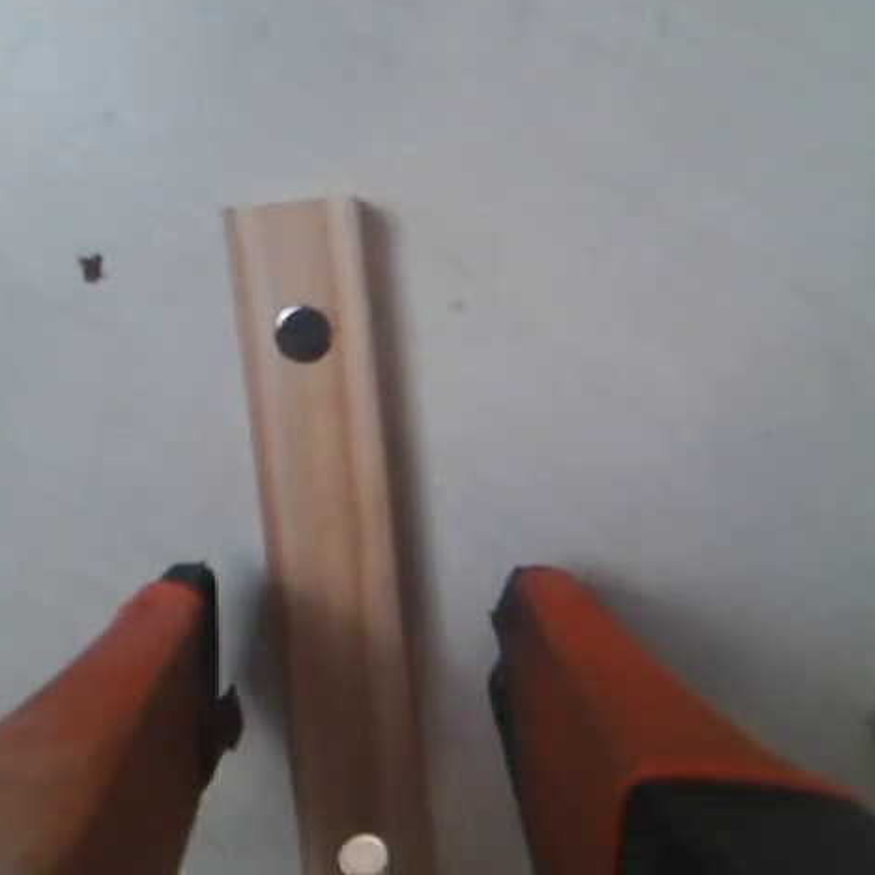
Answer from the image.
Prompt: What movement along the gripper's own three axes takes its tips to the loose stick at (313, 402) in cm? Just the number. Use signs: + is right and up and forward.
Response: (-0.6, 3.0, 0.6)

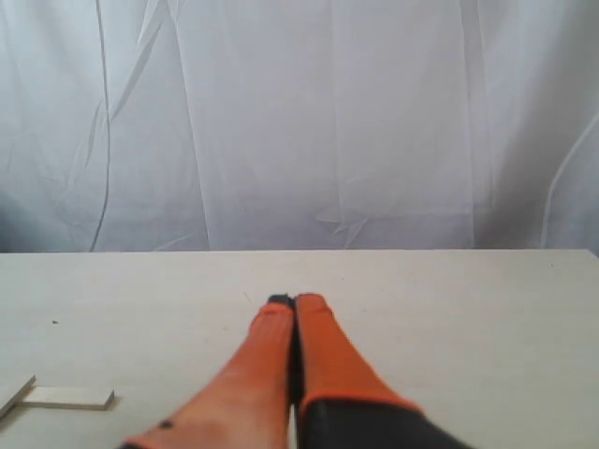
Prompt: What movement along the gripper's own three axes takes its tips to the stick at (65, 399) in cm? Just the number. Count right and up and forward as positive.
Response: (-21.4, -25.2, 24.7)

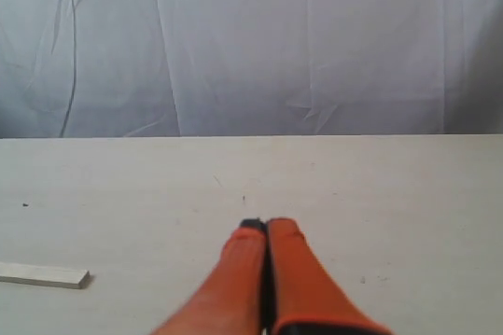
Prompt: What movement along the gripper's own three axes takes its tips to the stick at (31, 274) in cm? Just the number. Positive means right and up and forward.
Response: (-22.5, -21.4, 27.1)

